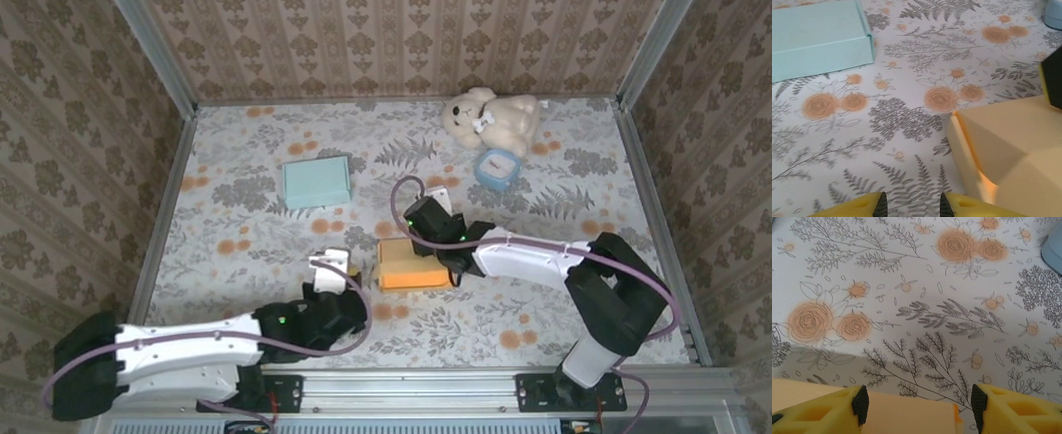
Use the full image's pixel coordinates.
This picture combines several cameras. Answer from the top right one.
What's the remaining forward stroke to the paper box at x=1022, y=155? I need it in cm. Roughly 3.7 centimetres ahead of the tips.
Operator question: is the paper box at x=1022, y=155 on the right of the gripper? Yes.
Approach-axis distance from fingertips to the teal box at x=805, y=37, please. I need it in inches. 8.7 inches along the approach axis.
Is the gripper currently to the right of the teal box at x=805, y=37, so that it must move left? Yes.
